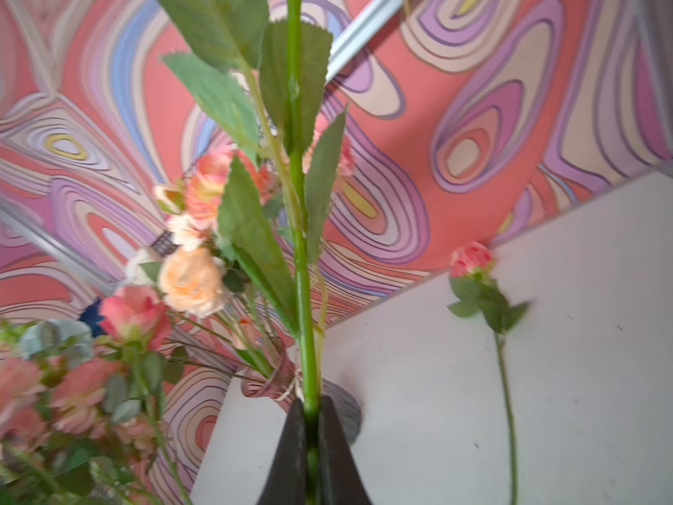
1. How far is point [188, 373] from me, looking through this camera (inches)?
35.1
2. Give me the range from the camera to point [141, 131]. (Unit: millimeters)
565
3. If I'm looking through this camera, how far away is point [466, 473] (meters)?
0.386
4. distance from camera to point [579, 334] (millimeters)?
412
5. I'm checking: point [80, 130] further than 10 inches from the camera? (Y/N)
Y
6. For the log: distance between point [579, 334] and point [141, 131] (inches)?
32.8
